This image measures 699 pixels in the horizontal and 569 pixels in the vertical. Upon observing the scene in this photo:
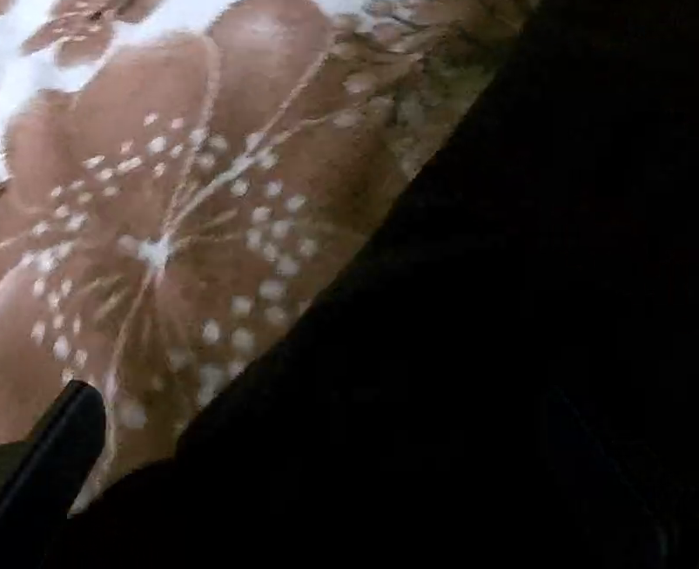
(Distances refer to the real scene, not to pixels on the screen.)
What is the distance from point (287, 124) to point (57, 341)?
94mm

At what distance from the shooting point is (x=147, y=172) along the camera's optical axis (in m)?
0.157

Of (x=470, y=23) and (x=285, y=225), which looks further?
(x=470, y=23)

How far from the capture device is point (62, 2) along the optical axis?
22.5 centimetres

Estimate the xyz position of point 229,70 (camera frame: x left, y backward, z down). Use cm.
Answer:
(4.1, -17.2, -7.4)

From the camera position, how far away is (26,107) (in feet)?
0.614

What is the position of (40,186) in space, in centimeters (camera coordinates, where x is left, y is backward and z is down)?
(10.8, -16.3, -3.3)

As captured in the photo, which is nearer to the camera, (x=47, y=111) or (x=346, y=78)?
(x=346, y=78)

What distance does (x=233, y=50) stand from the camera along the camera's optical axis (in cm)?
17.7

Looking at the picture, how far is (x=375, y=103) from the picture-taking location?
0.152 metres

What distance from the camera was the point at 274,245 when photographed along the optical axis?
0.453 feet

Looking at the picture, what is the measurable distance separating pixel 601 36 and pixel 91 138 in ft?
0.568

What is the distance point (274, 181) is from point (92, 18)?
152 millimetres

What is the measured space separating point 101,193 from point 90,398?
0.079 meters

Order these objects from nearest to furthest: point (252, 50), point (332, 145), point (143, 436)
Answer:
point (143, 436)
point (332, 145)
point (252, 50)

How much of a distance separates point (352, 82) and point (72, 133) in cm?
10.5

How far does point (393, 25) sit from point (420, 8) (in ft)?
0.045

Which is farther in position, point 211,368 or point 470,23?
point 470,23

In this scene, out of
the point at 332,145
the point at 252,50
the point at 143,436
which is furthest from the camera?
the point at 252,50

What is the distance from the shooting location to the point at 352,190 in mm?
141

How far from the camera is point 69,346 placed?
5.33 inches

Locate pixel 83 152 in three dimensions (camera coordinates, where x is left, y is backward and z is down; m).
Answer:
(0.094, -0.168, -0.046)

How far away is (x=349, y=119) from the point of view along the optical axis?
0.152 metres
